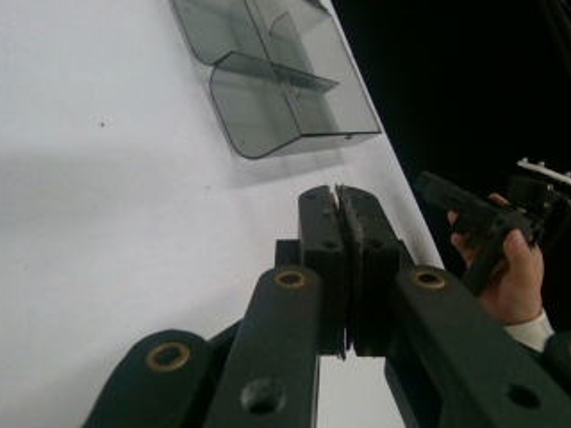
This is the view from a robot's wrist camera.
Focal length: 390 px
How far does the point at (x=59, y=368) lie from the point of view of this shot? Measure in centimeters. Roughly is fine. 12 cm.
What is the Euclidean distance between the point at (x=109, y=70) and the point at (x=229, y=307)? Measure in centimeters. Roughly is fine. 12 cm.
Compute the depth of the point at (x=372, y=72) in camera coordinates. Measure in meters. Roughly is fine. 1.17 m.
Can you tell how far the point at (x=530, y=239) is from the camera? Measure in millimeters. 395 mm.
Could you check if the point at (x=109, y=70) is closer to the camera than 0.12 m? No.
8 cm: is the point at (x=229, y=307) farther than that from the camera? Yes.
